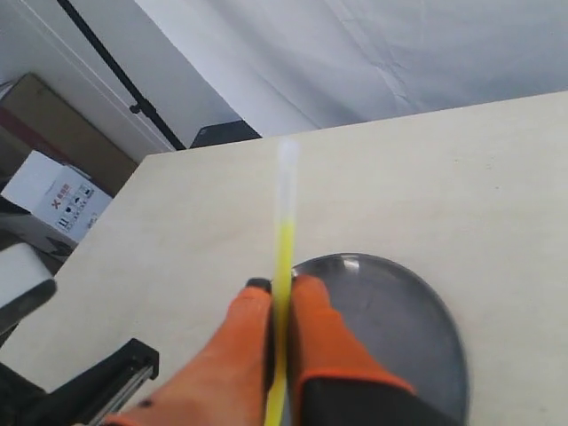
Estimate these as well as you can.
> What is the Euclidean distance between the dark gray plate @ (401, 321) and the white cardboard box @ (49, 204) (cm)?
128.7 cm
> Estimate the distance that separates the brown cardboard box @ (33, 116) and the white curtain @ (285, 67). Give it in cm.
117.5 cm
